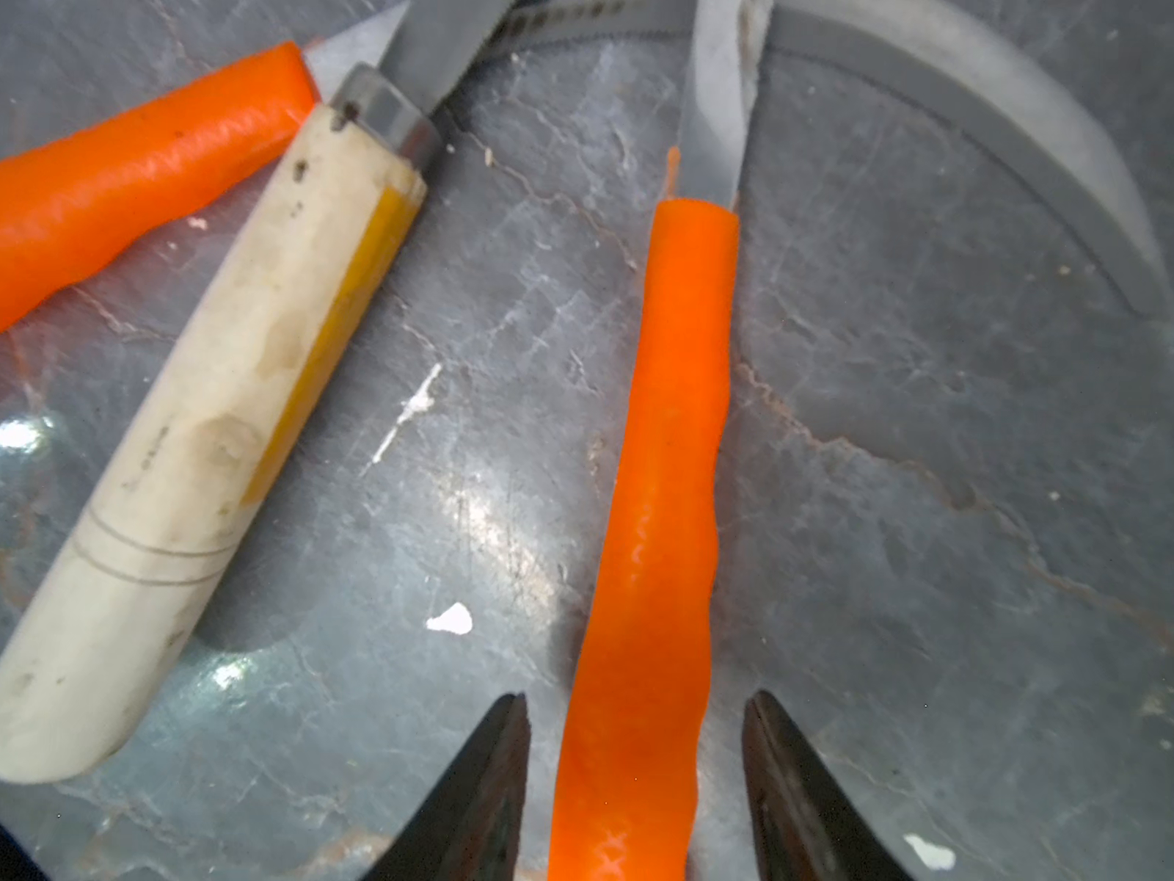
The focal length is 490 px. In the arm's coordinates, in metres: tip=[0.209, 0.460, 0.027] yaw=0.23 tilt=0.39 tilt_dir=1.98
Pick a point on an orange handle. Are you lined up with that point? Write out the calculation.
Orange handle: pixel (626, 781)
Spot straight below the gripper: (639, 721)
Offset right in the image ≈ -0.001 m
Offset up in the image ≈ -0.006 m
Image right, in the arm's axes = (cos(yaw), sin(yaw)) = (cos(0.23), sin(0.23)) = (0.974, 0.228)
Image up, in the arm's axes = (-sin(yaw), cos(yaw)) = (-0.228, 0.974)
Move = offset right × image right + offset up × image up = -0.001 × (0.974, 0.228) + (-0.006) × (-0.228, 0.974) = (0.000, -0.006) m
Target = tip + move = (0.209, 0.460) + (0.000, -0.006) = (0.209, 0.454) m
Length of the move = √(0.000² + (-0.006)²) = 0.006 m
Lined up (within 0.02 m)? 0.006 < 0.02, so yes
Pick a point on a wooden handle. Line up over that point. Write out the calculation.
Wooden handle: pixel (191, 472)
Spot straight below the gripper: (639, 721)
Offset right in the image ≈ -0.079 m
Offset up in the image ≈ 0.045 m
Image right, in the arm's axes = (cos(yaw), sin(yaw)) = (cos(0.23), sin(0.23)) = (0.974, 0.228)
Image up, in the arm's axes = (-sin(yaw), cos(yaw)) = (-0.228, 0.974)
Move = offset right × image right + offset up × image up = -0.079 × (0.974, 0.228) + 0.045 × (-0.228, 0.974) = (-0.087, 0.026) m
Target = tip + move = (0.209, 0.460) + (-0.087, 0.026) = (0.122, 0.486) m
Length of the move = √((-0.087)² + 0.026²) = 0.091 m
Lined up before the move (within 0.02 m)? 0.091 ≥ 0.02, so no
